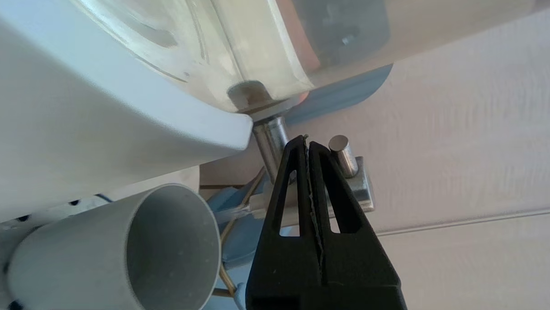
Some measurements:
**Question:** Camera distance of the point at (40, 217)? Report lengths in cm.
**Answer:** 21.7 centimeters, roughly.

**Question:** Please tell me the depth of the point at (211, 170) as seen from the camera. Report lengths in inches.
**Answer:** Roughly 51.4 inches.

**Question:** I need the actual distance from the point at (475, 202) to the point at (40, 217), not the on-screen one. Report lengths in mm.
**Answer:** Estimated: 1126 millimeters.

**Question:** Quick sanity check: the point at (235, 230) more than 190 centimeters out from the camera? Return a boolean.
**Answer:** False

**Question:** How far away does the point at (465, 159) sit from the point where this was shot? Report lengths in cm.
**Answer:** About 92.8 centimeters.

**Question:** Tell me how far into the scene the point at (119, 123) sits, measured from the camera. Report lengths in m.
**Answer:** Roughly 0.076 meters from the viewpoint.

